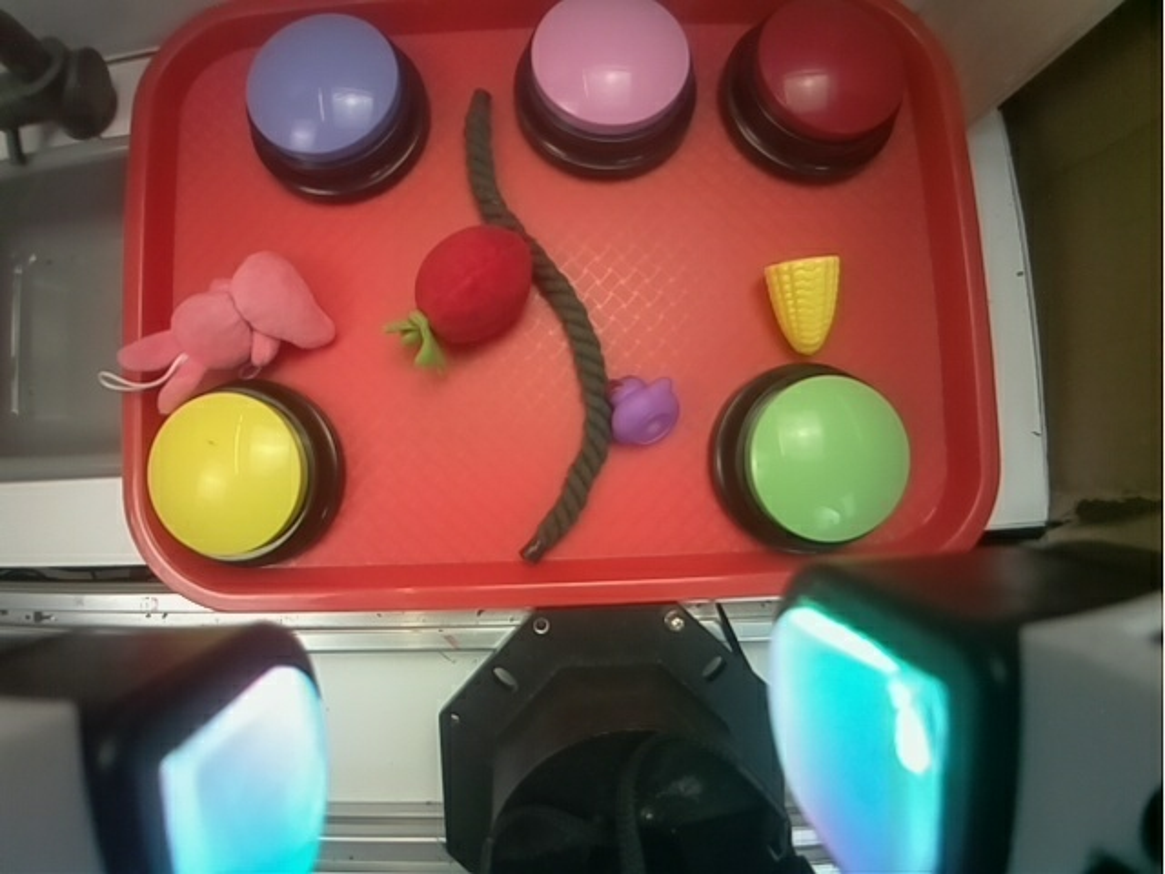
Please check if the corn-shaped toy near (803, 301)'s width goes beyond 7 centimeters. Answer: No.
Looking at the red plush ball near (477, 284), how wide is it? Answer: 6 centimeters.
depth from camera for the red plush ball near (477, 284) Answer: 26 centimeters.
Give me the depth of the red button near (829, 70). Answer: 27 centimeters.
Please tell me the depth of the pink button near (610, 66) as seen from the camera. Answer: 27 centimeters.
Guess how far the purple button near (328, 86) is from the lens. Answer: 26 centimeters.
